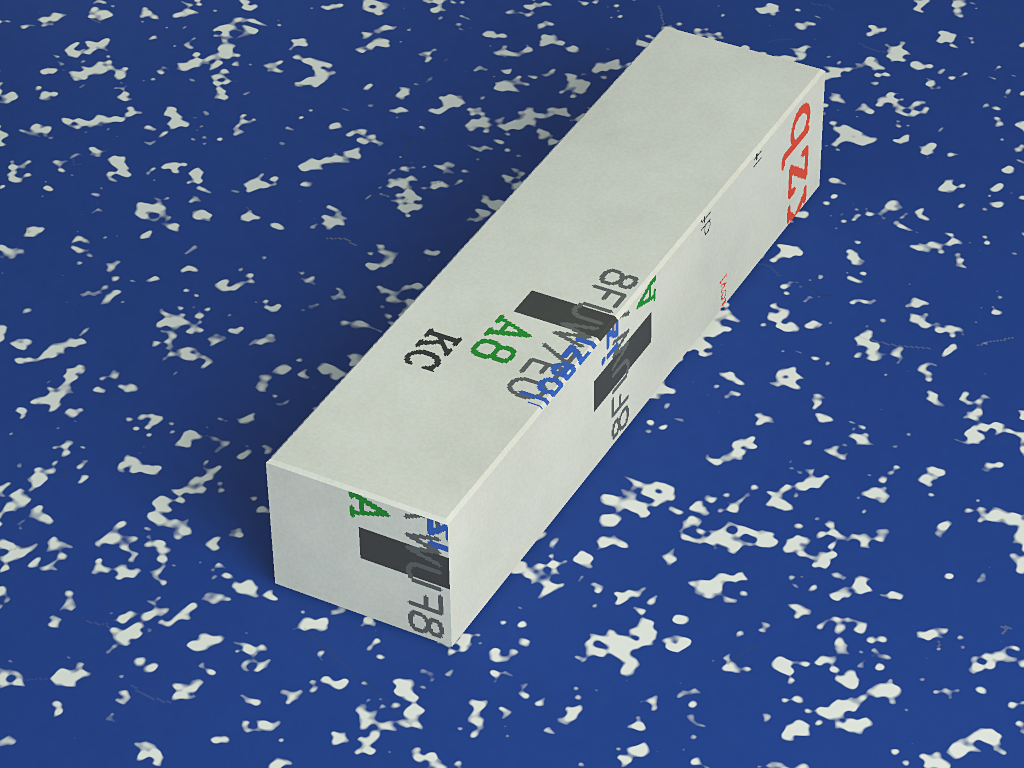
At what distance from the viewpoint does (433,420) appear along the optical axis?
2.289 ft

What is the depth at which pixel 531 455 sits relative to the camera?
0.702 meters

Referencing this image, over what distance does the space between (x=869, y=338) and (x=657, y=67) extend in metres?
0.084

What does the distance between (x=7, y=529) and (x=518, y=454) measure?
115 mm

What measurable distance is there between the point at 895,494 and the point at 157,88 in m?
0.236

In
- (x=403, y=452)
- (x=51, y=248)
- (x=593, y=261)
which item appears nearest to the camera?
(x=403, y=452)

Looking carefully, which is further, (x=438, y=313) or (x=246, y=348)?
(x=246, y=348)

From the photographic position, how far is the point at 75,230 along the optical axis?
2.659 ft

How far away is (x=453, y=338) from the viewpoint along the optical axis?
71.9 cm

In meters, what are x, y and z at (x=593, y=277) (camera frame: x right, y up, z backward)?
(0.018, 0.023, -0.735)

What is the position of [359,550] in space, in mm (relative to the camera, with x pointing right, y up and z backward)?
(-31, -34, -690)

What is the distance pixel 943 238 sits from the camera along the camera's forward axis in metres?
0.803

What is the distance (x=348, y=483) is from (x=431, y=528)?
20 mm

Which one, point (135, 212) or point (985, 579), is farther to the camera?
point (135, 212)

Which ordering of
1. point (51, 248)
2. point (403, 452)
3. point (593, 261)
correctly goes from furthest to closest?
point (51, 248) → point (593, 261) → point (403, 452)

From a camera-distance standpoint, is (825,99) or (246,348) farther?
(825,99)

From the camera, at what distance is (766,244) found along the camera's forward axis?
2.614ft

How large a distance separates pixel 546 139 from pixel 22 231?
5.15 inches

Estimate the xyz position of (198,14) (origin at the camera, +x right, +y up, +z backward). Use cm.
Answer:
(-8.2, 9.7, -88.5)

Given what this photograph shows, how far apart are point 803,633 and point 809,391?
0.261 ft

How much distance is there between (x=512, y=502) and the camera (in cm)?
70.1

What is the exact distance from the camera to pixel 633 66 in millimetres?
800

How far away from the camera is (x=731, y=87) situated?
792 millimetres
